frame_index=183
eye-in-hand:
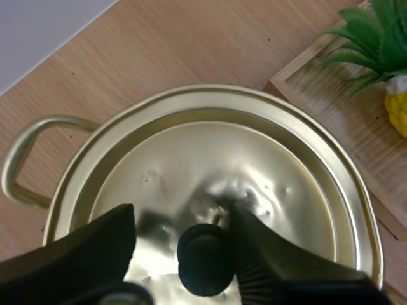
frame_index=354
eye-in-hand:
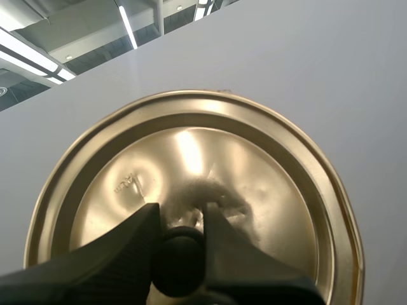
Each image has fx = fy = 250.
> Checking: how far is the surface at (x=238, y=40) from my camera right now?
Close to 11.1 inches.
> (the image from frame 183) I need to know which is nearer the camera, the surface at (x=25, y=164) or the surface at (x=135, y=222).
The surface at (x=135, y=222), by the look of it.
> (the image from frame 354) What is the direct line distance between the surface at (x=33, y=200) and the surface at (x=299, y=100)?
Roughly 11.4 inches in a straight line.
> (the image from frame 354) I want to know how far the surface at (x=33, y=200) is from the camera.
Looks like 9.2 inches.
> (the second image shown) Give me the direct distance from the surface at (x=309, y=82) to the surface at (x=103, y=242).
About 10.5 inches apart.
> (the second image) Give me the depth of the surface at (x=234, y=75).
Looks like 10.7 inches.
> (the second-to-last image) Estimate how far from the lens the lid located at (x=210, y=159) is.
5.2 inches or so.
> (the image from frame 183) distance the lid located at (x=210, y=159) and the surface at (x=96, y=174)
Looks like 2.4 inches.
